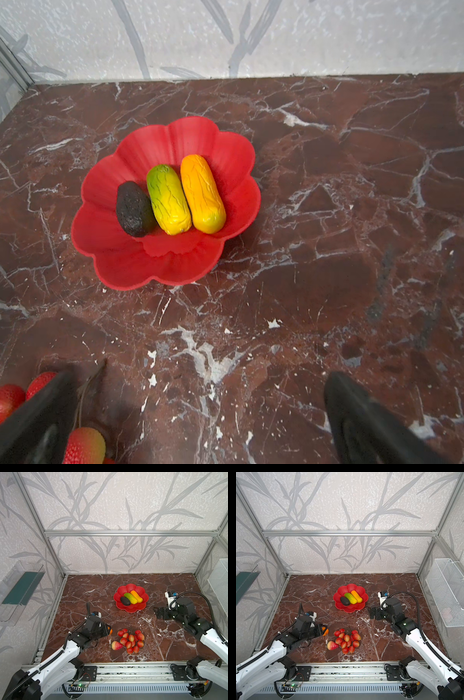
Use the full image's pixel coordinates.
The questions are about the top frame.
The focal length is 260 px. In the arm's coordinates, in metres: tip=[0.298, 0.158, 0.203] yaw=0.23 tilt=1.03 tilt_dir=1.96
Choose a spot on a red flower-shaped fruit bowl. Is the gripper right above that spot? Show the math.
Red flower-shaped fruit bowl: at (157, 261)
Spot straight below the gripper: (247, 395)
Offset right in the image ≈ -0.100 m
Offset up in the image ≈ 0.143 m
Image right, in the arm's axes = (cos(yaw), sin(yaw)) = (cos(0.23), sin(0.23)) = (0.974, 0.228)
Image up, in the arm's axes = (-sin(yaw), cos(yaw)) = (-0.228, 0.974)
Move = offset right × image right + offset up × image up = -0.100 × (0.974, 0.228) + 0.143 × (-0.228, 0.974) = (-0.130, 0.116) m
New position = tip + move = (0.298, 0.158) + (-0.130, 0.116) = (0.168, 0.274) m
Length of the move = √((-0.130)² + 0.116²) = 0.174 m
Lined up (within 0.02 m)? 0.174 ≥ 0.02, so no
